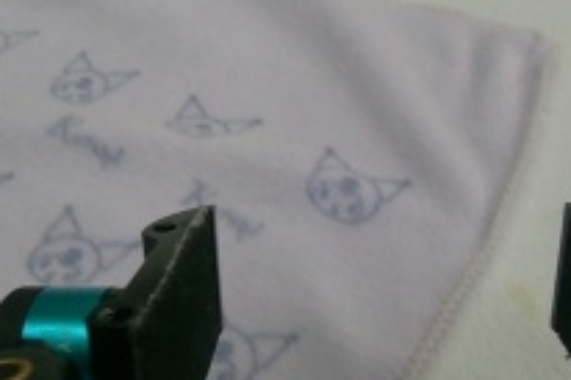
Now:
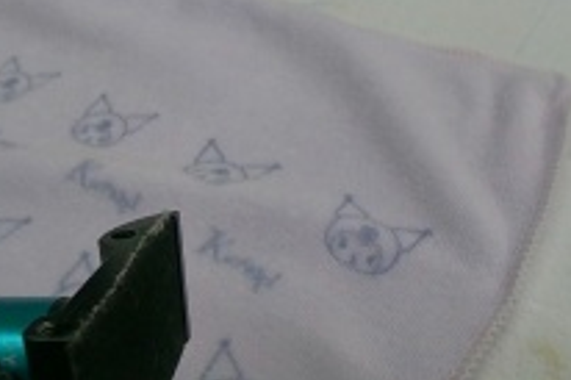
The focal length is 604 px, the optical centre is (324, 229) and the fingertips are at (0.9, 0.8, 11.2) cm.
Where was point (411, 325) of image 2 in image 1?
[392, 270]
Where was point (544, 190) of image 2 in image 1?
[520, 142]
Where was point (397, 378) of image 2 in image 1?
[378, 320]
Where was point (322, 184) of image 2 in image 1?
[304, 137]
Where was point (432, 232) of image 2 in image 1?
[411, 182]
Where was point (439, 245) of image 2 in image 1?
[418, 194]
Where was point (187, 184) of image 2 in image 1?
[169, 139]
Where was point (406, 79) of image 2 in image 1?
[386, 36]
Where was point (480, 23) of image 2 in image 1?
out of view
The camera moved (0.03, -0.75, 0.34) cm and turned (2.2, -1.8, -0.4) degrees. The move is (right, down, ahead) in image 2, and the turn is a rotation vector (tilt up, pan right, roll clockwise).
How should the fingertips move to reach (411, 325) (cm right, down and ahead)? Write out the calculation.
Same point in image 1: (392, 270)
Lens distortion: small
Without the rotation = (392, 270) rotated by (-2.2, 1.8, 0.4) degrees = (411, 294)
Shift in y = 294 - 325 = -31 px
Pixels from centre = 294 - 229 = 65 px
Depth = (focal length × move down - pixels from centre × move ahead) / shift = (604 × (-0.75) - 65 × 0.34) / (-31) = (-453 - 22.1) / (-31) = -475.1 / (-31) = 15.3 cm
Right of the camera = (x - centre x) × depth / focal length = (411 - 324) × 15.3 / 604 = 2.2 cm
Down from the camera = (y - centre y) × depth / focal length = (325 - 229) × 15.3 / 604 = 2.4 cm
Offset = (right, down, depth) - fingertips = (2.2, 2.4, 15.3) - (0.9, 0.8, 11.2) = (1.3, 1.6, 4.1) cm
Between the fingers? no
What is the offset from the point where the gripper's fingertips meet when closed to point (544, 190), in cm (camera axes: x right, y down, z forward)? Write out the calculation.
Same point in image 1: (520, 142)
Lens distortion: small
Without the rotation = (520, 142) rotated by (-2.2, 1.8, 0.4) degrees = (541, 166)
Shift in y = 166 - 190 = -24 px
Pixels from centre = 166 - 229 = -63 px
Depth = (focal length × move down - pixels from centre × move ahead) / shift = (604 × (-0.75) - (-63) × 0.34) / (-24) = (-453 - (-21.42)) / (-24) = -431.58 / (-24) = 18.0 cm
Right of the camera = (x - centre x) × depth / focal length = (544 - 324) × 18.0 / 604 = 6.6 cm
Down from the camera = (y - centre y) × depth / focal length = (190 - 229) × 18.0 / 604 = -1.2 cm
Offset = (right, down, depth) - fingertips = (6.6, -1.2, 18.0) - (0.9, 0.8, 11.2) = (5.7, -2.0, 6.8) cm
Between the fingers? no
